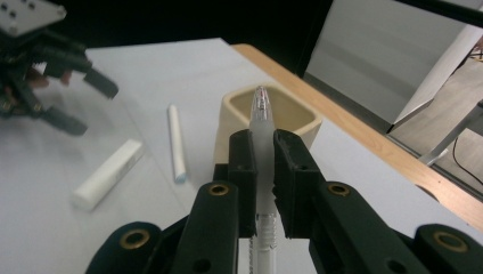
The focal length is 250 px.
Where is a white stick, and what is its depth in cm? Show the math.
Pixel: (89, 193)
Endpoints: (77, 206), (140, 143)
Apparent span = sqrt((140 - 77)^2 + (206 - 143)^2) = 89 px
Real span: about 9.0 cm
Depth = focal length * real span / apparent span = 250 * 9.0 / 89 = 25.3 cm
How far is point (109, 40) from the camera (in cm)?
84.4
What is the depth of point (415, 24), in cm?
134.1
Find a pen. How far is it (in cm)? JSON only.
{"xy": [265, 145], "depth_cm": 10.0}
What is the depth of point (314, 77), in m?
1.957
